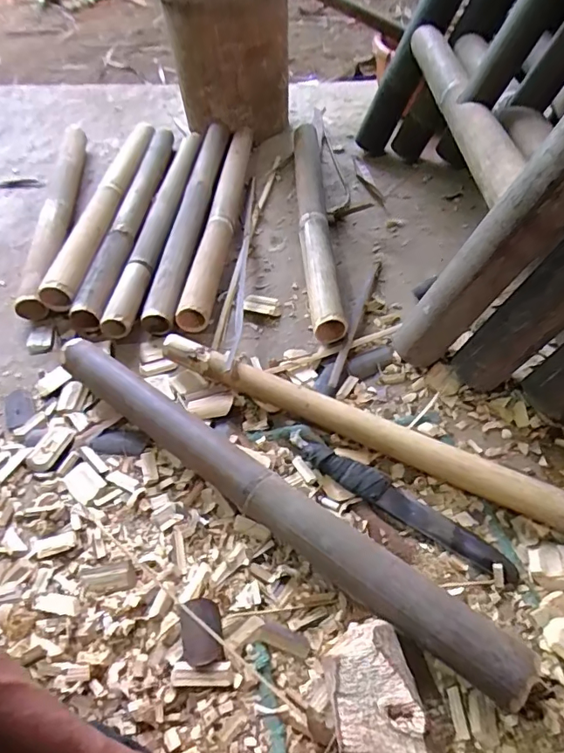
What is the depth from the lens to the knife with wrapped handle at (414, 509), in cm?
56.3
